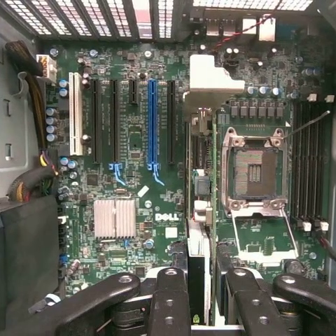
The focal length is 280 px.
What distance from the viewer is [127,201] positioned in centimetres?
30.6

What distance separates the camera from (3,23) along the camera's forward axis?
242 mm

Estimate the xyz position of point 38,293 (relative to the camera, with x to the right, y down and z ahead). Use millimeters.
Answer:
(-113, 110, 244)

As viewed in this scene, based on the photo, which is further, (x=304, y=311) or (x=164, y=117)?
(x=164, y=117)

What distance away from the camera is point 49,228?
26.7cm

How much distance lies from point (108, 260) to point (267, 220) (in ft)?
0.620

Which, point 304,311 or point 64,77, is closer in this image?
point 304,311

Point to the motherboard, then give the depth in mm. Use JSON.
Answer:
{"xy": [135, 175], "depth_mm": 310}

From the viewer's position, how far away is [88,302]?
0.303 ft

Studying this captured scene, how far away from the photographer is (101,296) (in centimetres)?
9.6

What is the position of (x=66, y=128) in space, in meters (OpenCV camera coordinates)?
(-0.110, -0.043, 0.307)

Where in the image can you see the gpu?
(199, 203)

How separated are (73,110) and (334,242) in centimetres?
32.6

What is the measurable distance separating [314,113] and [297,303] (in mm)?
267

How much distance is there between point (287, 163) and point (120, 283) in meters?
0.264

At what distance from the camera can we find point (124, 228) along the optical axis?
1.007 ft

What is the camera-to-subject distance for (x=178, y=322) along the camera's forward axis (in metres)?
0.076

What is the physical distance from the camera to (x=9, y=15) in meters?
0.250
